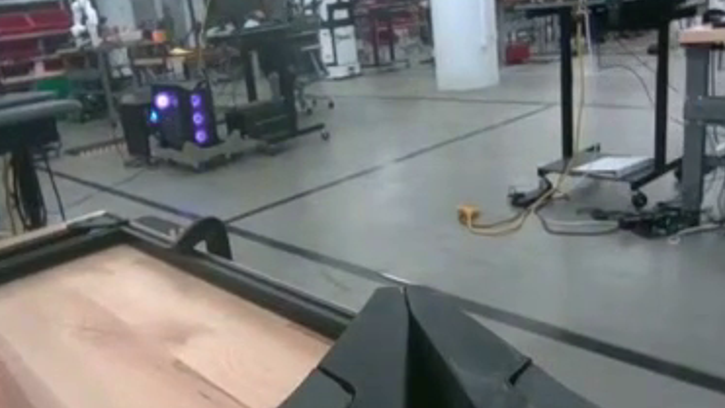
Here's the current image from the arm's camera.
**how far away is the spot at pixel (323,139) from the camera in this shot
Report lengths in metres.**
5.2 m

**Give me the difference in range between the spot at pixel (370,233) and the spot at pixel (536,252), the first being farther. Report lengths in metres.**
0.4 m

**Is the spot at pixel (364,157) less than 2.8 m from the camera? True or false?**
False

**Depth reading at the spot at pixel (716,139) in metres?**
2.9 m

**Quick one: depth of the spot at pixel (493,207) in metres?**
3.3 m

